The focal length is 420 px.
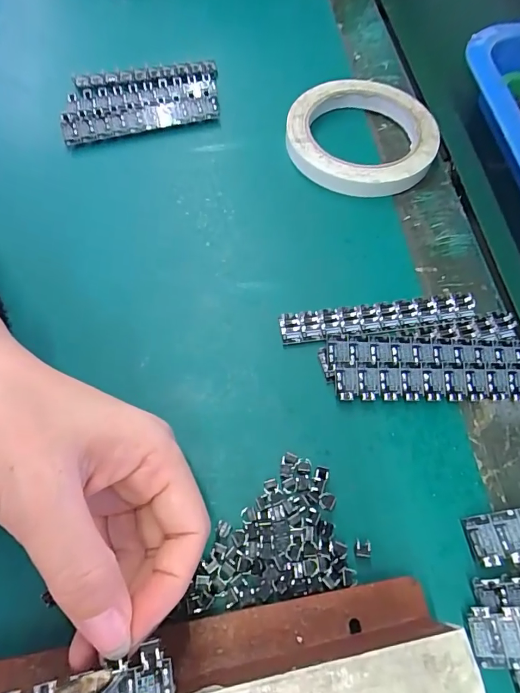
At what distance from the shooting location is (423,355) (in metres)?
0.216

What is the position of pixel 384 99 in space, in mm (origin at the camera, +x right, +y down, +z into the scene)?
(91, -180, 305)

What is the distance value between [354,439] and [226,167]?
0.197m

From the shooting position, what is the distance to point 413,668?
0.438 ft

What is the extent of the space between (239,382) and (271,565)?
0.282 ft

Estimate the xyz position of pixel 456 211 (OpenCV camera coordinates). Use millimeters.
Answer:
(129, -89, 276)

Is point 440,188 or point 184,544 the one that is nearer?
point 184,544

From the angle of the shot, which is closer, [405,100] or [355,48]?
[405,100]

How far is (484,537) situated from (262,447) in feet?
0.341

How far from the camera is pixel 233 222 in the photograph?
0.874 ft

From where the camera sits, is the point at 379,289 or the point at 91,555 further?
the point at 379,289

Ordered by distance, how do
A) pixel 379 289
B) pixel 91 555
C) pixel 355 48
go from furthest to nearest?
pixel 355 48 > pixel 379 289 > pixel 91 555

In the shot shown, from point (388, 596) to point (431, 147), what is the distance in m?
0.268

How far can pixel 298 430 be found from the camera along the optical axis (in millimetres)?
208

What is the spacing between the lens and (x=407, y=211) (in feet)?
0.900

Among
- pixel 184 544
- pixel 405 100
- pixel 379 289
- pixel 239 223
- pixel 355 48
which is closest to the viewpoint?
pixel 184 544

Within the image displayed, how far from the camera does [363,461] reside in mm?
199

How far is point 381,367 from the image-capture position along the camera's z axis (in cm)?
21.2

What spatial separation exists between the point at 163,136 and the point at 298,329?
179 mm

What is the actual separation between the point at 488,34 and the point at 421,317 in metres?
0.238

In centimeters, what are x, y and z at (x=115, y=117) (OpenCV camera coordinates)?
(-10.1, -16.1, 29.4)

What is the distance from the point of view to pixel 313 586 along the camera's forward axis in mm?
173

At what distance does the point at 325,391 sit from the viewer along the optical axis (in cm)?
21.7
